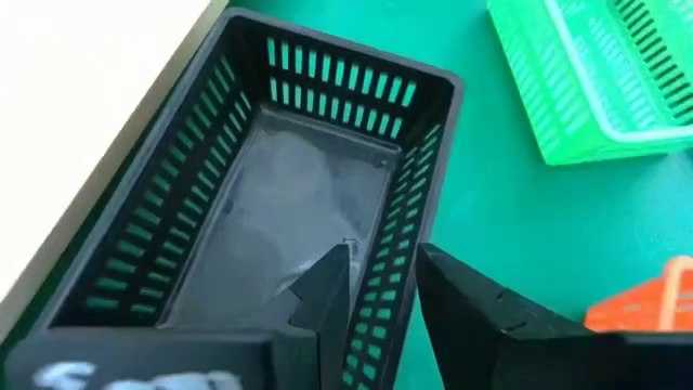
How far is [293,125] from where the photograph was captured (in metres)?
0.19

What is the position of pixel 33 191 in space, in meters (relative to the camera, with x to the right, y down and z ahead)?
(-0.120, -0.002, 0.132)

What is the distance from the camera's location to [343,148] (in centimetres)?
18.6

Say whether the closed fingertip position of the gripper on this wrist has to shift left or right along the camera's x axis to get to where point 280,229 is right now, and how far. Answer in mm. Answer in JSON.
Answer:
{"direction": "left", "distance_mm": 43}

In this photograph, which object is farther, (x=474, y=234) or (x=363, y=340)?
(x=474, y=234)

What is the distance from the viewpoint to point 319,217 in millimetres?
173

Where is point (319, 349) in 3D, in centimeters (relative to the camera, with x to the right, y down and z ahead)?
(-0.5, 2.4, 5.6)

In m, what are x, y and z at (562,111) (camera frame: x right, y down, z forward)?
(0.107, -0.043, 0.174)

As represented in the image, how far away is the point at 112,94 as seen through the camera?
0.489 feet

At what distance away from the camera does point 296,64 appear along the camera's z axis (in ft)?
0.51

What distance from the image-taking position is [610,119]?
0.682 ft

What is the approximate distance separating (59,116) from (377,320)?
15.3 cm

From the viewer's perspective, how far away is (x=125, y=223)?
11.7cm

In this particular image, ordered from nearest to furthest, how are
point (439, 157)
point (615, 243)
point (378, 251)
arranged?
1. point (439, 157)
2. point (378, 251)
3. point (615, 243)

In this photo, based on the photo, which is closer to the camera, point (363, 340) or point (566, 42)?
point (363, 340)

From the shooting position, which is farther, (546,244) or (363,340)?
(546,244)

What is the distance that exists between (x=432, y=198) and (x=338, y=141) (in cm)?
7.9

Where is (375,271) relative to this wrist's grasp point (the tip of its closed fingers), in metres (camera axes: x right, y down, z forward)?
(0.001, 0.014, 0.043)

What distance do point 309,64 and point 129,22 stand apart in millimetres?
90

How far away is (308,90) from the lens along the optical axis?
170 millimetres

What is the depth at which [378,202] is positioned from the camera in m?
0.18

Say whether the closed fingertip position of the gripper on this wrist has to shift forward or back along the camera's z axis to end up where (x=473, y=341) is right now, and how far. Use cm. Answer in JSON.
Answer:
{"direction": "back", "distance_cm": 4.1}

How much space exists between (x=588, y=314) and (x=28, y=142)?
10.01 inches

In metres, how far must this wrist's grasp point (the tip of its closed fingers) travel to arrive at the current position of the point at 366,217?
0.07

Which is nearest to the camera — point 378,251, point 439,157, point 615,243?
point 439,157

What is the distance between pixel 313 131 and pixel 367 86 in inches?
1.73

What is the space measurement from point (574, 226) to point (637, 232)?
35mm
